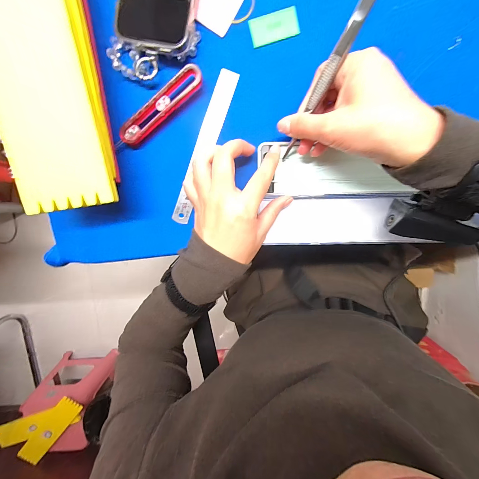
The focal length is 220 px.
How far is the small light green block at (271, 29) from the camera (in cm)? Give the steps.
Opposite edges: (250, 34), (298, 19)
Physical size ≈ 5.2 cm
Size in the image = sqrt((298 - 250)^2 + (34 - 19)^2) = 50 px
Distance = focal length * physical size / size in the image = 220 * 5.2 / 50 = 22.9 cm
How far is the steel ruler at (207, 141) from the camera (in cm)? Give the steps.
Opposite edges: (230, 70), (178, 223)
Physical size ≈ 18.3 cm
Size in the image = sqrt((230 - 178)^2 + (223 - 70)^2) = 162 px
Distance = focal length * physical size / size in the image = 220 * 18.3 / 162 = 24.9 cm
